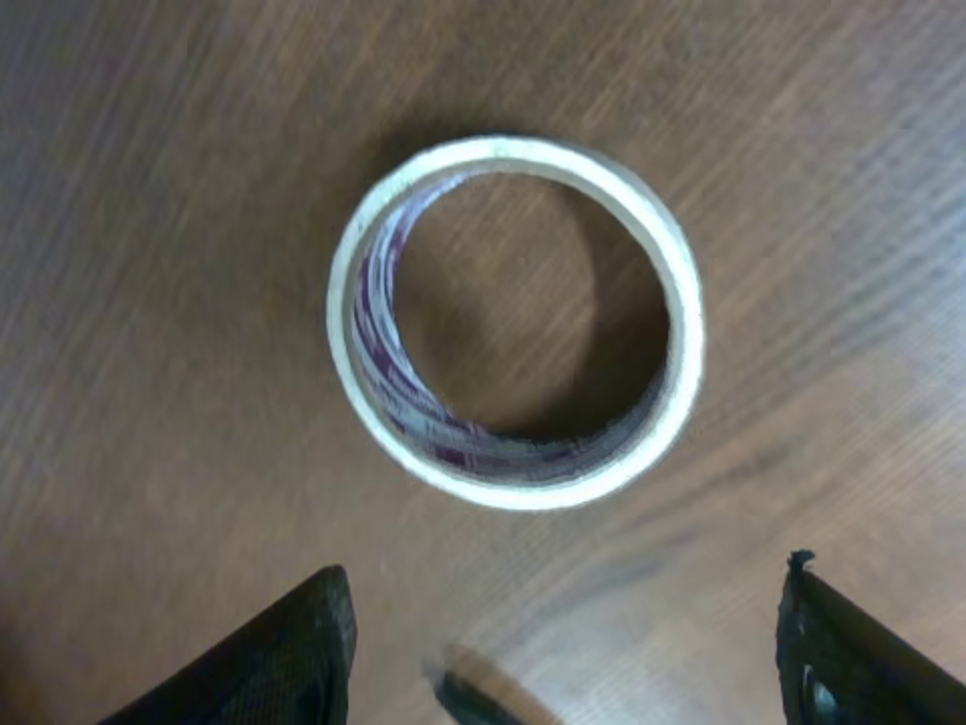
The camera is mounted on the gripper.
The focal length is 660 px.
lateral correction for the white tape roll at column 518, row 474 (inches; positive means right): -0.5
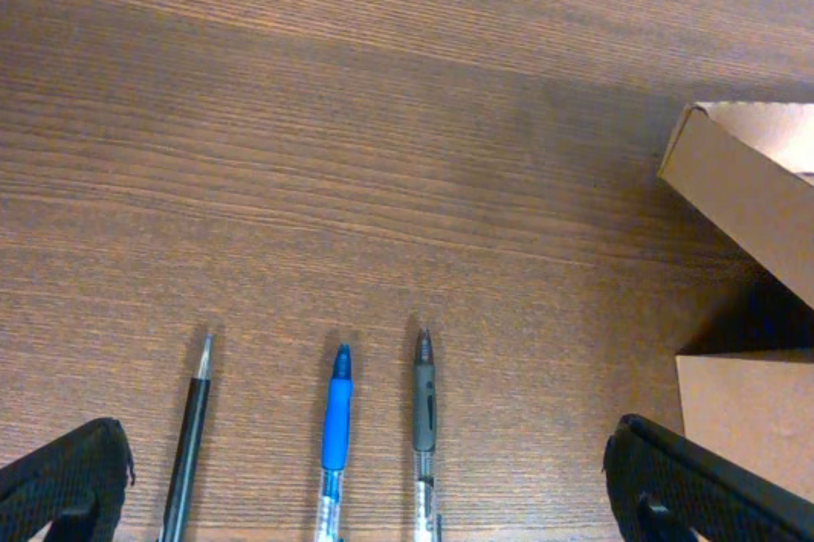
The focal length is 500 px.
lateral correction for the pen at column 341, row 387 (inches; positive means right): -0.6
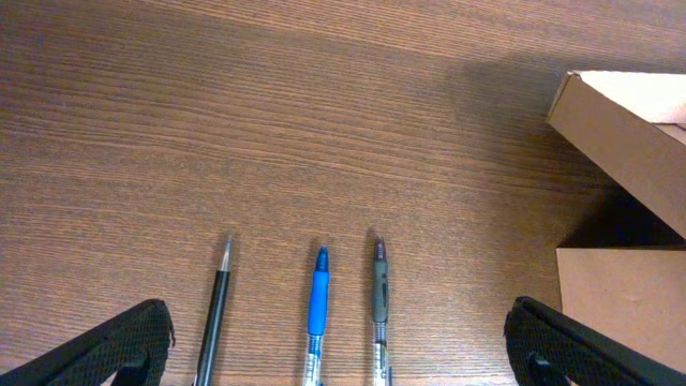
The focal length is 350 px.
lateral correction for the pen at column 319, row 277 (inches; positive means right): -0.6
